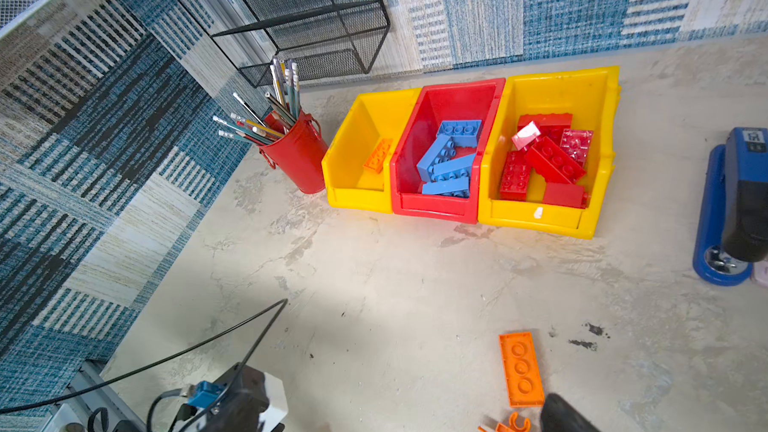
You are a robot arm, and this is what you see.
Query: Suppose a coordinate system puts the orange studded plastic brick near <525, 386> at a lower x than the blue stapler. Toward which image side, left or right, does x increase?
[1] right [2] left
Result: [1]
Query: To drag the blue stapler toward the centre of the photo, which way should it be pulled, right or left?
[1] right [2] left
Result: [2]
